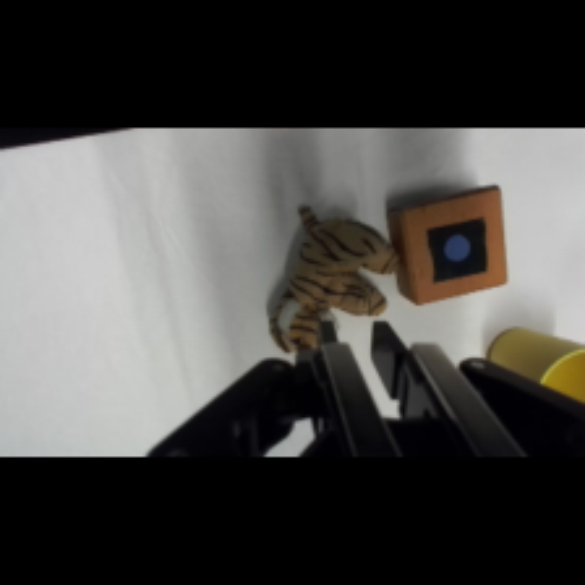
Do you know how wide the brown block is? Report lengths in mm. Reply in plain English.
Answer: Best guess: 90 millimetres.
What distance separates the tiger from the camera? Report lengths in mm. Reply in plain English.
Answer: 267 millimetres, roughly.
